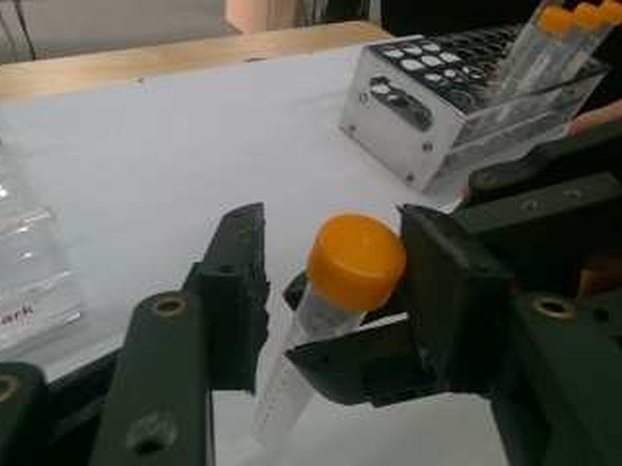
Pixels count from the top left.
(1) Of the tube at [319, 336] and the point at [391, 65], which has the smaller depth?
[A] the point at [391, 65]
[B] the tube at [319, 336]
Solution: [B] the tube at [319, 336]
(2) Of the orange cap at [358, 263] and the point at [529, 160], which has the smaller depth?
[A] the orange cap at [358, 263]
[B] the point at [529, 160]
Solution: [A] the orange cap at [358, 263]
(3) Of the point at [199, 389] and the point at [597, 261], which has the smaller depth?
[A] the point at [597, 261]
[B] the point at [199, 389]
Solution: [B] the point at [199, 389]
